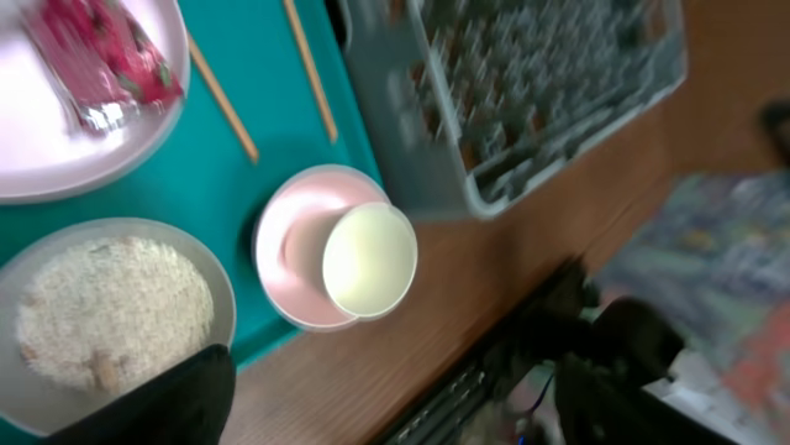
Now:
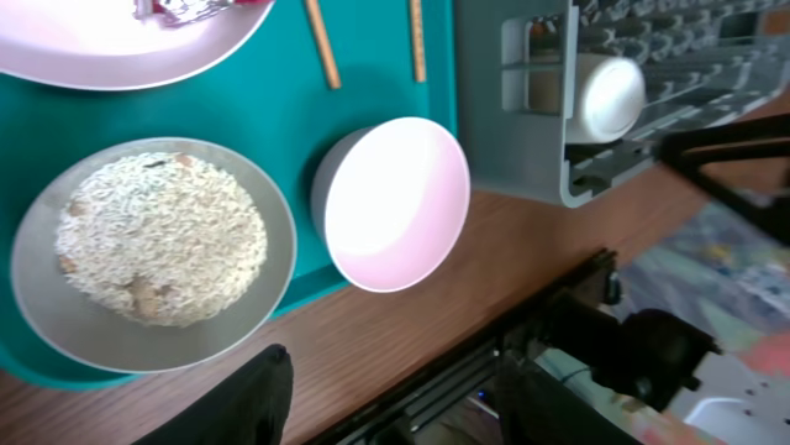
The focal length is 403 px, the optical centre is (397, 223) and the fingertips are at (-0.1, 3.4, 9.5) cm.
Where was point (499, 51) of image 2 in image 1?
[391, 99]
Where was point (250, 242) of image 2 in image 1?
[197, 302]
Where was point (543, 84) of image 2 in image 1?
[431, 116]
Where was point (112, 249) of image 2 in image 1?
[69, 330]
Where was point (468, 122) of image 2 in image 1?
[387, 168]
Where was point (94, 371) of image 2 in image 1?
out of view
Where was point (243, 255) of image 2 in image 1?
[192, 315]
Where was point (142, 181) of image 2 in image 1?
[89, 265]
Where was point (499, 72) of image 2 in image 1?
[397, 116]
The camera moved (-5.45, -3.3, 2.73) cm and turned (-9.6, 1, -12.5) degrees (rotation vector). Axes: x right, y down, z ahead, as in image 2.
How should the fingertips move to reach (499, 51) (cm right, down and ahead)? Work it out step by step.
In image 1: (391, 99)
Lens distortion: small
Without the rotation = (391, 99) rotated by (9.6, -1, 12.5) degrees = (420, 22)
Shift in x = 420 - 499 = -79 px
Pixels from centre = 420 - 397 = 23 px
Depth = (focal length · move right - pixels from centre · move ahead) / shift = (403 · (-5.45) - 23 · 2.73) / (-79) = (-2196.35 - 62.79) / (-79) = -2259.14 / (-79) = 28.6 cm
Right of the camera = (x - centre x) · depth / focal length = (499 - 397) · 28.6 / 403 = 7.2 cm
Down from the camera = (y - centre y) · depth / focal length = (51 - 223) · 28.6 / 403 = -12.2 cm
Offset = (right, down, depth) - fingertips = (7.2, -12.2, 28.6) - (-0.1, 3.4, 9.5) = (7.3, -15.6, 19.1) cm
Between the fingers? no
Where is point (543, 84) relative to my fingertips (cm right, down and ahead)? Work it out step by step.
In image 1: (431, 116)
Lens distortion: small
Without the rotation = (431, 116) rotated by (9.6, -1, 12.5) degrees = (457, 50)
Shift in x = 457 - 543 = -86 px
Pixels from centre = 457 - 397 = 60 px
Depth = (focal length · move right - pixels from centre · move ahead) / shift = (403 · (-5.45) - 60 · 2.73) / (-86) = (-2196.35 - 163.8) / (-86) = -2360.15 / (-86) = 27.4 cm
Right of the camera = (x - centre x) · depth / focal length = (543 - 397) · 27.4 / 403 = 9.9 cm
Down from the camera = (y - centre y) · depth / focal length = (84 - 223) · 27.4 / 403 = -9.5 cm
Offset = (right, down, depth) - fingertips = (9.9, -9.5, 27.4) - (-0.1, 3.4, 9.5) = (10.0, -12.9, 17.9) cm
Between the fingers? no
